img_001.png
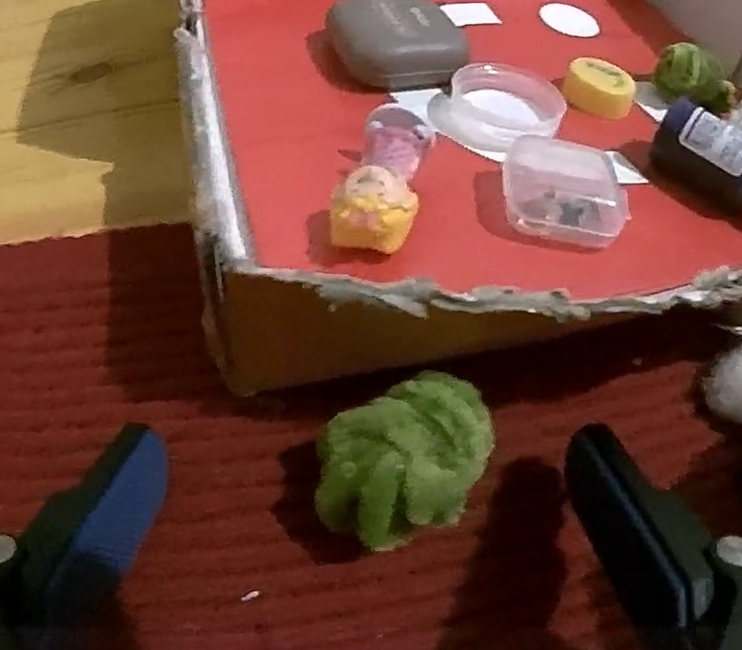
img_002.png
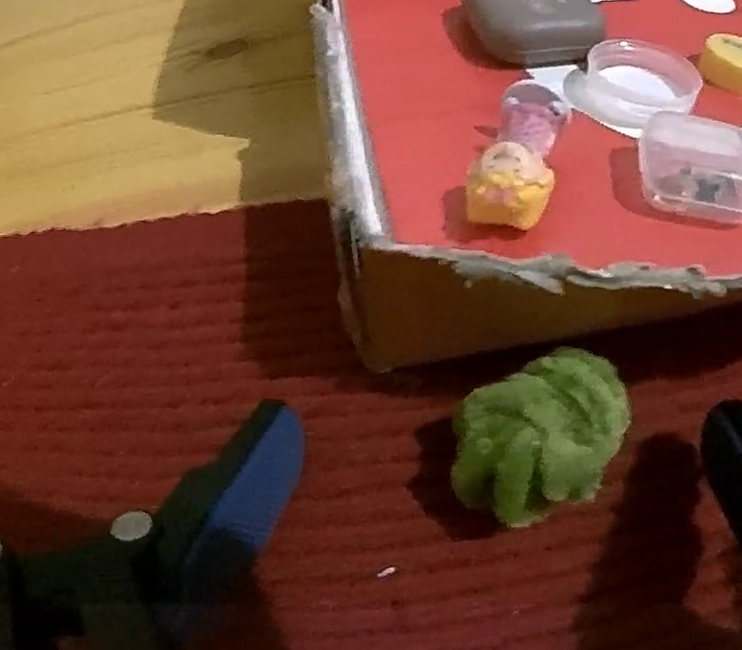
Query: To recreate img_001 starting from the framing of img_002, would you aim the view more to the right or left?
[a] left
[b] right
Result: b
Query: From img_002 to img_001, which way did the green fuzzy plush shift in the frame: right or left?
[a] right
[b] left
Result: b
